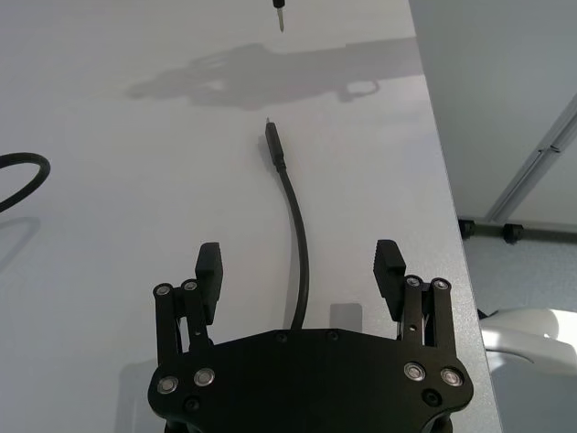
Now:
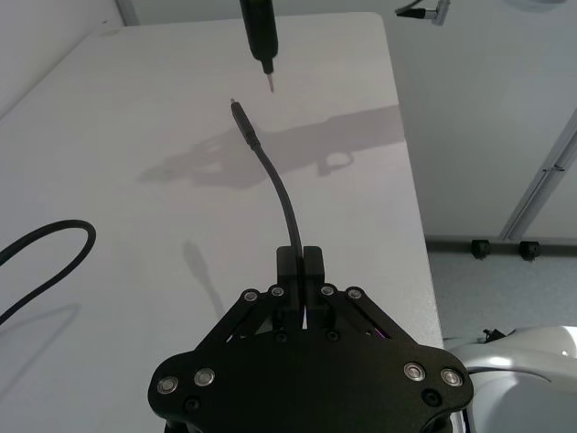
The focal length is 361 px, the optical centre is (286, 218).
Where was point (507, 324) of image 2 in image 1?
[487, 304]
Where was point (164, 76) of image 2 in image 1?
out of view
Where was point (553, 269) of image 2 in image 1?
[534, 254]
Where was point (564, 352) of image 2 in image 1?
[546, 335]
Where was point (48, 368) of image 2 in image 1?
out of view
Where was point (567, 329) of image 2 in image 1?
[553, 312]
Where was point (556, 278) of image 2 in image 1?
[536, 263]
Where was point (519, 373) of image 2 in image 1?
[505, 354]
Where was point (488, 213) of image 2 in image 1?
[478, 193]
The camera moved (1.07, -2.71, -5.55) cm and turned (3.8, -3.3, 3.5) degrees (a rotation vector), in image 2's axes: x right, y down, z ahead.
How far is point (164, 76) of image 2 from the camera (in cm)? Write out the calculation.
Same point in image 1: out of view, so can't triangulate
Depth by eye ≈ 49.4 cm
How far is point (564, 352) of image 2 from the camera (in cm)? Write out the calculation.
Same point in image 1: (546, 335)
Lens distortion: small
Without the rotation = (546, 335) rotated by (-3.8, 3.3, -3.5) degrees = (594, 350)
Disparity in x = 594 - 564 = 30 px
Pixels from centre = 594 - 286 = 308 px
Depth = (focal length × move right - pixels from centre × move ahead) / disparity = (361 × 1.07 - 308 × (-5.55)) / 30 = (386.27 - (-1709.4)) / 30 = 2095.67 / 30 = 69.9 cm
